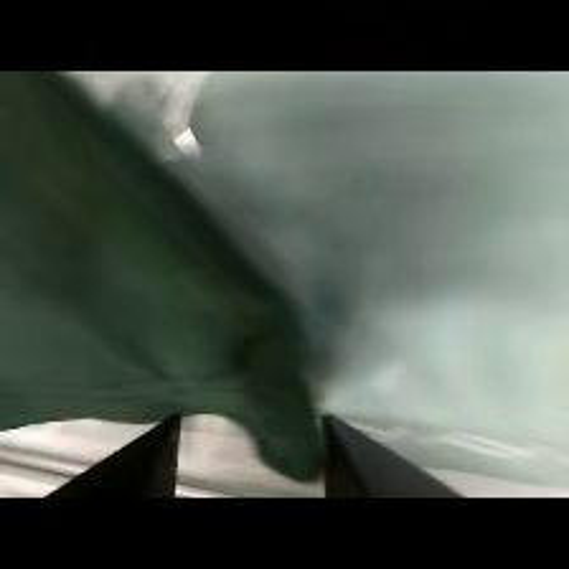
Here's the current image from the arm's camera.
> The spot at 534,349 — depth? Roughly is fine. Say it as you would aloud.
One hundred thirty-nine millimetres
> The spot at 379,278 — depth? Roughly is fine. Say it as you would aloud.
One hundred thirty-four millimetres
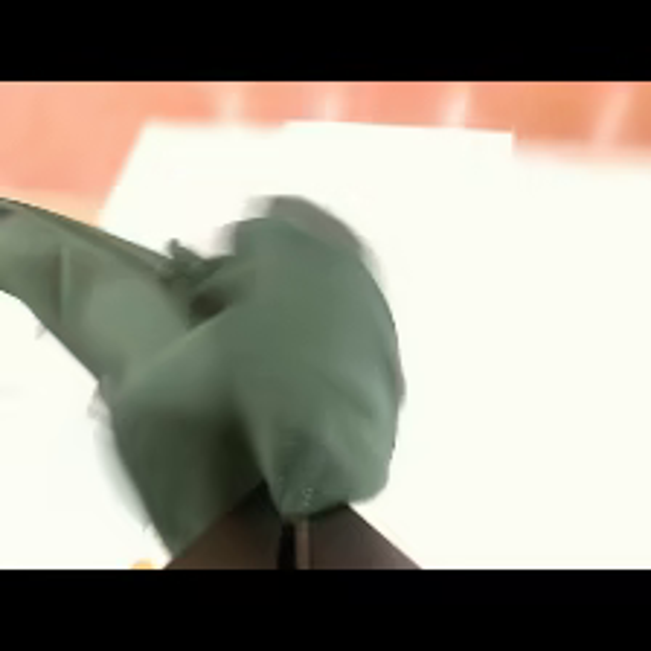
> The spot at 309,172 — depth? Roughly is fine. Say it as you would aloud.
Seven hundred seventy-five millimetres
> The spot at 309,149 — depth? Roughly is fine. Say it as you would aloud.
Seven hundred ninety-two millimetres
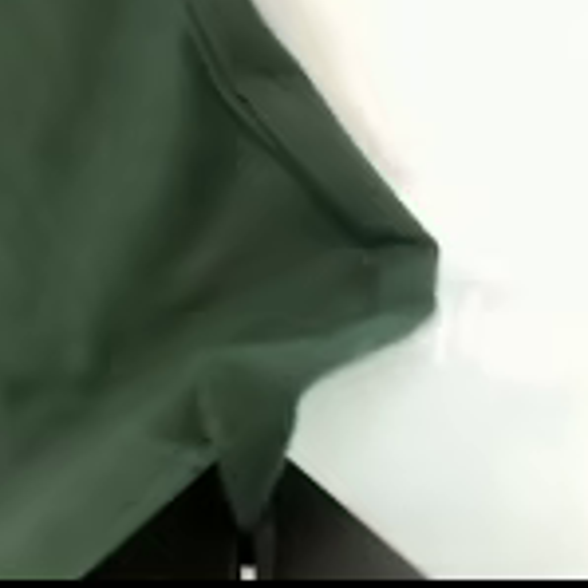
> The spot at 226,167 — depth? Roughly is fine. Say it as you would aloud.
Two hundred thirty-one millimetres
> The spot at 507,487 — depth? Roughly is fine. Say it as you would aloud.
Two hundred forty-nine millimetres
